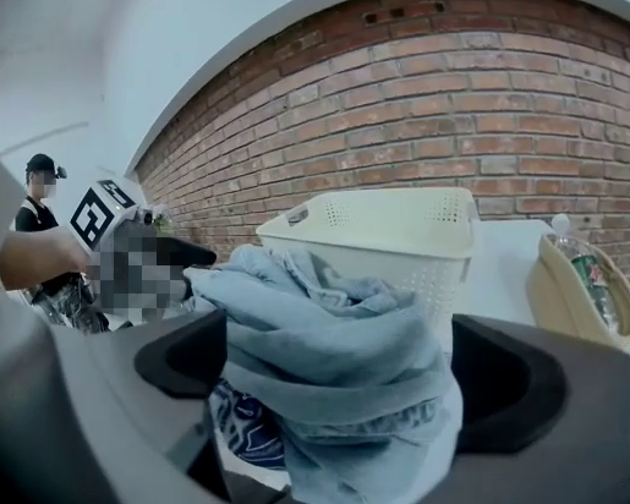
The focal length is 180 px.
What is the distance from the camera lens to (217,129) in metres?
0.665

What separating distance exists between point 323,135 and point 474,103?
43.1 centimetres

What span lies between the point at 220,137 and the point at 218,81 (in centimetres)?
24.2

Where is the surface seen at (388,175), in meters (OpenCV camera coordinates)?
(0.209, -0.219, 0.474)

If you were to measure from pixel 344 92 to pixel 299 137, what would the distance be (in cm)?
20.3

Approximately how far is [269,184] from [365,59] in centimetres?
53.4

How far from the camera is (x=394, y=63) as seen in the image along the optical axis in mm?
298

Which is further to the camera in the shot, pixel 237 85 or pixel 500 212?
pixel 237 85

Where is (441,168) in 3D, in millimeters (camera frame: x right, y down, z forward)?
(335, -219, 392)

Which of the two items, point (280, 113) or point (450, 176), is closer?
point (450, 176)

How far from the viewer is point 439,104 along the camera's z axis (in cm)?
30.8

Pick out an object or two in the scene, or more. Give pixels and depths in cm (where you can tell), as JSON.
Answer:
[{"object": "denim", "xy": [333, 355]}, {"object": "basket", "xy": [382, 235], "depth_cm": 43.3}]

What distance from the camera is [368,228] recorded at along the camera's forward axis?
1.465 ft

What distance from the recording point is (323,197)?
1.567 ft

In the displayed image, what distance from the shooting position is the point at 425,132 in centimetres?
36.4

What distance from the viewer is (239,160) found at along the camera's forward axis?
27.59 inches

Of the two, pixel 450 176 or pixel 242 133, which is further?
pixel 242 133

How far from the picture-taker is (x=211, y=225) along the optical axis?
1056 millimetres
